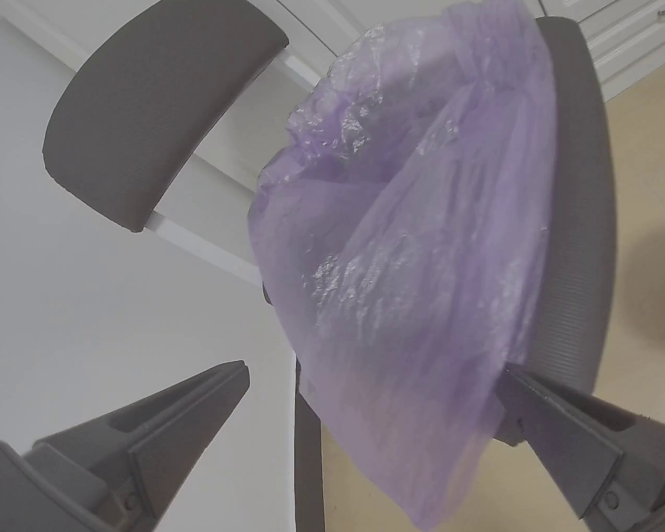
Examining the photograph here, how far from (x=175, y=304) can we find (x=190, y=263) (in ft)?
0.417

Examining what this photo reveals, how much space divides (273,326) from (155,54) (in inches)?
28.99

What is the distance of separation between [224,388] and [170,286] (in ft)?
2.261

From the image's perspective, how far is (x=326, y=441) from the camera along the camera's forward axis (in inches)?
28.53

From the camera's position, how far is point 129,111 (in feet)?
0.873

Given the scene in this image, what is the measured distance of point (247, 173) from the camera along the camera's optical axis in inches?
25.70

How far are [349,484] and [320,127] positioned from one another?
78.3cm

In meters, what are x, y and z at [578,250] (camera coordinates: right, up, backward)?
(0.117, 0.004, -0.099)

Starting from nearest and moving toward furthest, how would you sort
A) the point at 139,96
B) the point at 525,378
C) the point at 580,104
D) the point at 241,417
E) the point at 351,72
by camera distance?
the point at 525,378, the point at 580,104, the point at 351,72, the point at 139,96, the point at 241,417

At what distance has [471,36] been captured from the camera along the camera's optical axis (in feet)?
0.536

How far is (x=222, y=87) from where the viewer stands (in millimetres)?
320

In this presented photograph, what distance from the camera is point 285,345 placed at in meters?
0.838

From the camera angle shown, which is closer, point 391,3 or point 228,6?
point 228,6

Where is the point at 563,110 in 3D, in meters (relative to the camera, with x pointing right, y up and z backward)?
(0.153, 0.101, -0.123)

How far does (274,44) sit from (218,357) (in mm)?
693

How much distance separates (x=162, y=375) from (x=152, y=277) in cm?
24.0

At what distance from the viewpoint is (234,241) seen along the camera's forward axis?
87.8 cm

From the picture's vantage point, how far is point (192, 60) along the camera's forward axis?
0.291m

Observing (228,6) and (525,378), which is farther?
(228,6)

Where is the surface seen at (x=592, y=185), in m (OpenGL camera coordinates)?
(0.141, 0.041, -0.103)

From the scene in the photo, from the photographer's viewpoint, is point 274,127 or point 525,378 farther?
point 274,127

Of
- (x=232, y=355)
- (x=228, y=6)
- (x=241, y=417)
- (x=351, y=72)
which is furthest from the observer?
(x=232, y=355)

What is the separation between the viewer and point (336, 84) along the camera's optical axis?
23.8cm
